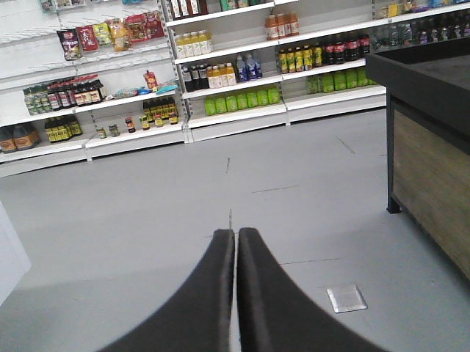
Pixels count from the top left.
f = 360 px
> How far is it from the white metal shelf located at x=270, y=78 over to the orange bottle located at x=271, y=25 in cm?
43.4 cm
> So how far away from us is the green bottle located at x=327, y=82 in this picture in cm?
333.0 cm
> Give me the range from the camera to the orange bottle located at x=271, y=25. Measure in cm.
309.4 cm
